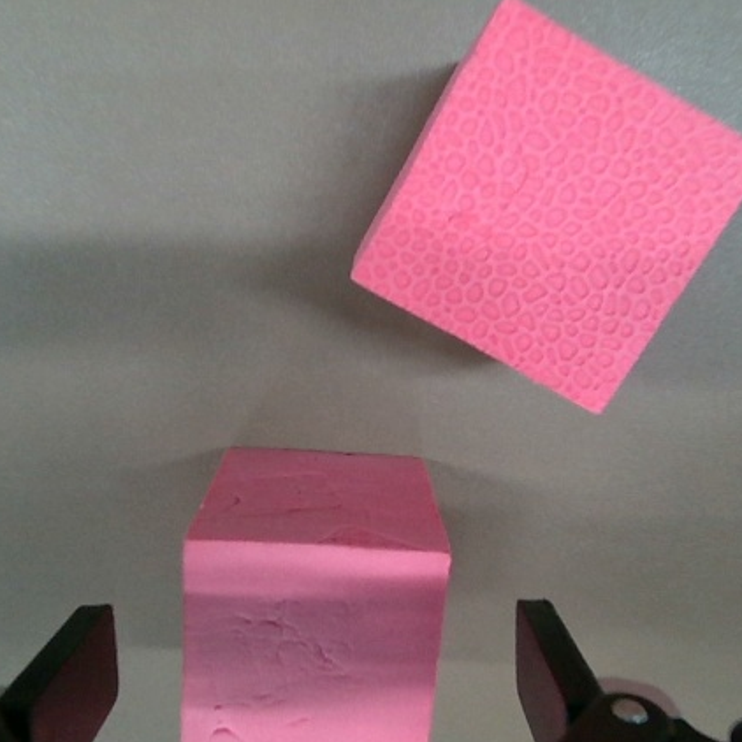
To pick up the pink block near (561, 197), how wide is it across?
(A) 0.06 metres (B) 0.04 metres
Answer: A
Tell me the distance between the camera and the pink block near (561, 197).
(A) 0.06 metres (B) 0.13 metres
Answer: B
